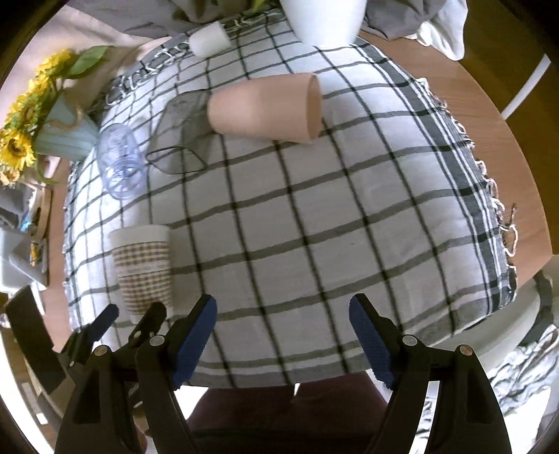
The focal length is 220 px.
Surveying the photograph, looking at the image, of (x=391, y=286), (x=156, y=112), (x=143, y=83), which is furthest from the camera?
(x=143, y=83)

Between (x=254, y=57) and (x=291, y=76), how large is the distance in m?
0.19

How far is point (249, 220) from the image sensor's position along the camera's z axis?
20.7 cm

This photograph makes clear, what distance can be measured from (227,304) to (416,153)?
9.96 inches

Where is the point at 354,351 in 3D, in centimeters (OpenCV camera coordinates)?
(6.8, 10.5, 17.0)

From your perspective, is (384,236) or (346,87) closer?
(384,236)

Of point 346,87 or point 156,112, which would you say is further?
point 156,112

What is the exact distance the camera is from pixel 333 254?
0.616 feet

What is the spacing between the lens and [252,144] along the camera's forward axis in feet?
0.72

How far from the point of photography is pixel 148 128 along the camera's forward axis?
264mm

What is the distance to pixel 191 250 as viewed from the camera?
21.4 centimetres

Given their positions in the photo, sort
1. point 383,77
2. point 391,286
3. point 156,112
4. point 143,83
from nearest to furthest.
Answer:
point 391,286
point 383,77
point 156,112
point 143,83

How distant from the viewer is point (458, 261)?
0.16m

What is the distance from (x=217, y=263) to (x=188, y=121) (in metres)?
0.15

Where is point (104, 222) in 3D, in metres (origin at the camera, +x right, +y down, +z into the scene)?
(-0.275, -0.025, 0.251)

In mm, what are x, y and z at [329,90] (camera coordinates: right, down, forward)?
(60, -182, 215)

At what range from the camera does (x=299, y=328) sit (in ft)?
0.60

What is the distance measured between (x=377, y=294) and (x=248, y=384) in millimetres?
156

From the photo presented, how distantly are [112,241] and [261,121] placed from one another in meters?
0.18

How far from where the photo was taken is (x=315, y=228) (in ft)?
0.64

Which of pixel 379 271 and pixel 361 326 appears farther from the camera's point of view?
pixel 379 271

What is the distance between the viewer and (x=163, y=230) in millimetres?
190

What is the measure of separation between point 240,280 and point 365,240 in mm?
123
